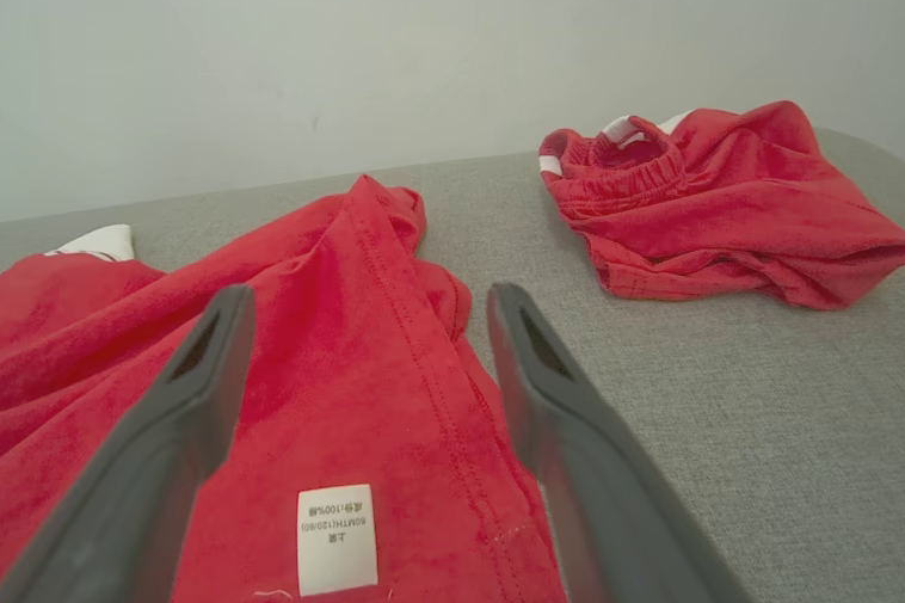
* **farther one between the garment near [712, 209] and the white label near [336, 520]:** The garment.
